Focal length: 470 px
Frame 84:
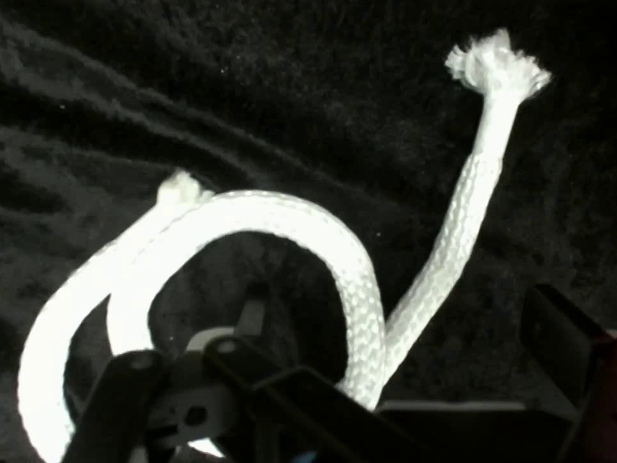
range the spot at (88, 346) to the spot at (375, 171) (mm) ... 124
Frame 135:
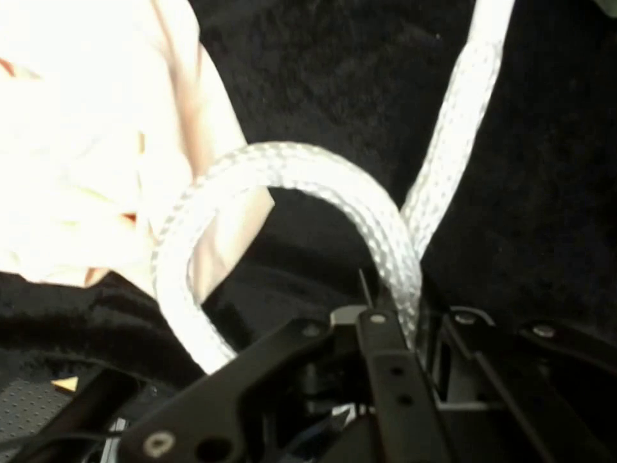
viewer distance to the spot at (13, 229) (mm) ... 276
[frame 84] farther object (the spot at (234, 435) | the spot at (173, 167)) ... spot at (173, 167)
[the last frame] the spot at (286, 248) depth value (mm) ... 311
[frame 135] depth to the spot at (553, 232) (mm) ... 294
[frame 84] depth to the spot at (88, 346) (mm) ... 174
